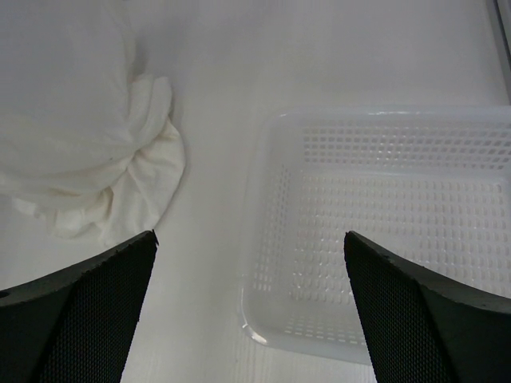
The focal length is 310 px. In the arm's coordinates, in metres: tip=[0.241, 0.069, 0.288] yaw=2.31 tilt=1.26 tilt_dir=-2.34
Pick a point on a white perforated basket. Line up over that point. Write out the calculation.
White perforated basket: at (412, 179)
Going straight down, the gripper lands at: (290, 288)
Error right in the picture ≈ 0.171 m
Error up in the picture ≈ 0.137 m
Picture right, in the arm's axes = (cos(yaw), sin(yaw)) = (cos(2.31), sin(2.31)) = (-0.674, 0.739)
Picture up, in the arm's axes = (-sin(yaw), cos(yaw)) = (-0.739, -0.674)
Move = error right * picture right + error up * picture up = 0.171 * (-0.674, 0.739) + 0.137 * (-0.739, -0.674) = (-0.216, 0.034) m
Goal = tip + move = (0.241, 0.069) + (-0.216, 0.034) = (0.025, 0.103) m
Length of the move = sqrt((-0.216)^2 + 0.034^2) = 0.219 m
Lined up before the move (within 0.02 m)? 0.219 >= 0.02, so no
